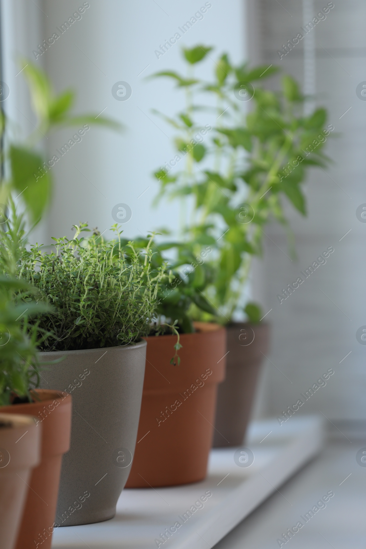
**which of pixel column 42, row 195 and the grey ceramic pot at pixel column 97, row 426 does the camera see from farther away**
That's the grey ceramic pot at pixel column 97, row 426.

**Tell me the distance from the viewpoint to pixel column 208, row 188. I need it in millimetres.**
That's 1009 mm.

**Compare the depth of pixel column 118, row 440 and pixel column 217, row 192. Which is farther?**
Pixel column 217, row 192 sits farther back.

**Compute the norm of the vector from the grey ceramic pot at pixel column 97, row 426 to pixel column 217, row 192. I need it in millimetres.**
~390 mm

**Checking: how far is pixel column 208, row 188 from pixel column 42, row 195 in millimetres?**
514 mm or so.

